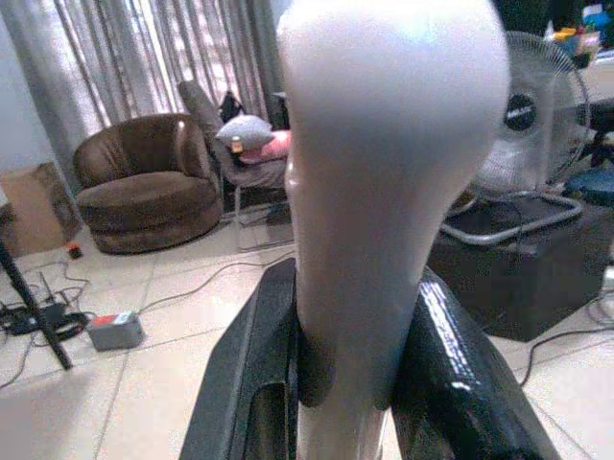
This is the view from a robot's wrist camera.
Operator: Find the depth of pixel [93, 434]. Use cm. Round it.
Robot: around 102 cm
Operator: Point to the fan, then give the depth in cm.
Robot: [520, 112], 97 cm
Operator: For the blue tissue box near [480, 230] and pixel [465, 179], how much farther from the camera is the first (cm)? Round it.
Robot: not in frame
